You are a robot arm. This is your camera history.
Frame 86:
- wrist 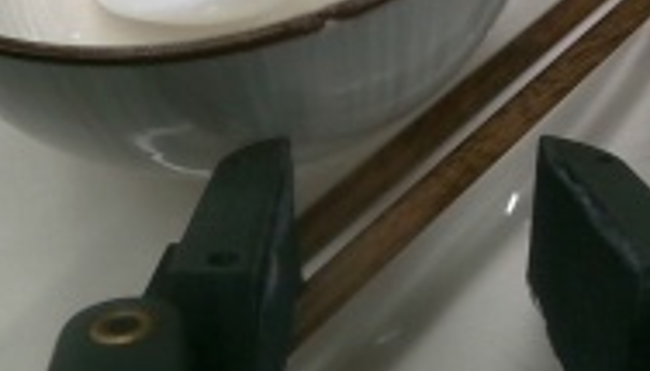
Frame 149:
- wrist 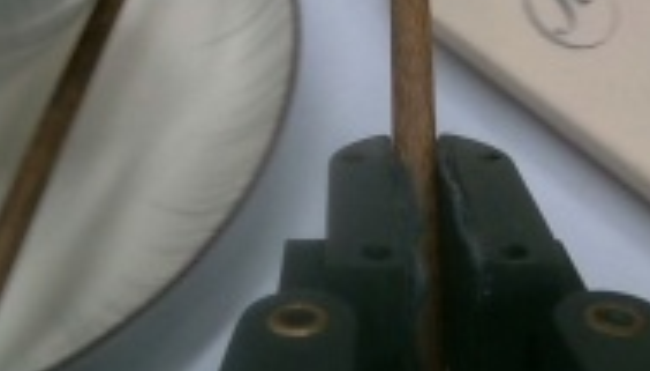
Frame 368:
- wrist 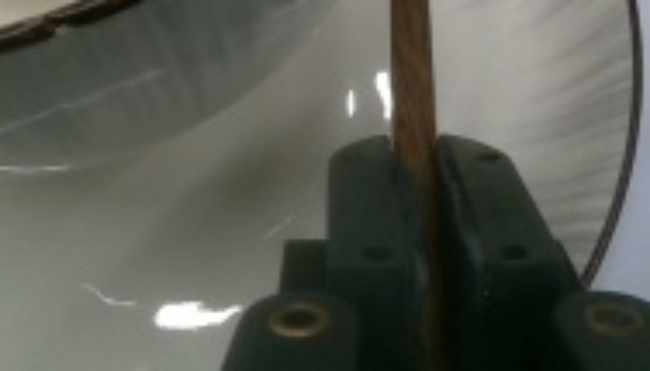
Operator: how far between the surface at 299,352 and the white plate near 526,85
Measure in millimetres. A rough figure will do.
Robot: 78 millimeters.
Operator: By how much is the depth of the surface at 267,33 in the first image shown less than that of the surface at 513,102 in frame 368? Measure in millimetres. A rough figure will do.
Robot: 44 millimeters.
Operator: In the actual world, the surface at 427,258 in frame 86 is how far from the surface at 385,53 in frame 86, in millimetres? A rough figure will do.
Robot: 58 millimeters.
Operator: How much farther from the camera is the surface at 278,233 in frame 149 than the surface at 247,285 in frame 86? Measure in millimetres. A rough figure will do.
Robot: 107 millimeters.
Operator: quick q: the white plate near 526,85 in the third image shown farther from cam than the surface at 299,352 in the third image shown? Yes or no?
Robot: Yes.
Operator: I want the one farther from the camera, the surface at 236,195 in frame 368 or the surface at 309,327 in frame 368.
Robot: The surface at 236,195 in frame 368.
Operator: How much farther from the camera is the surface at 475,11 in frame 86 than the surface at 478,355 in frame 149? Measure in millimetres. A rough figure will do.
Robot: 26 millimeters.
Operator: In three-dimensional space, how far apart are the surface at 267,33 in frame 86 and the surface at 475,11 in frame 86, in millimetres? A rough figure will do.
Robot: 34 millimeters.
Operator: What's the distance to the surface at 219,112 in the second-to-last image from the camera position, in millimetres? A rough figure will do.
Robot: 177 millimeters.
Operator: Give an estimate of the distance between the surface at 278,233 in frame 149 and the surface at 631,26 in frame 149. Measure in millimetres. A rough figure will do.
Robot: 126 millimeters.
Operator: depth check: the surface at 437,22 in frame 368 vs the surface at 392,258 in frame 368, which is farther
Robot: The surface at 437,22 in frame 368.
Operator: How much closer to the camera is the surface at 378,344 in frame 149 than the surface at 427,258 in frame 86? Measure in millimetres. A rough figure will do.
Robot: 66 millimeters.
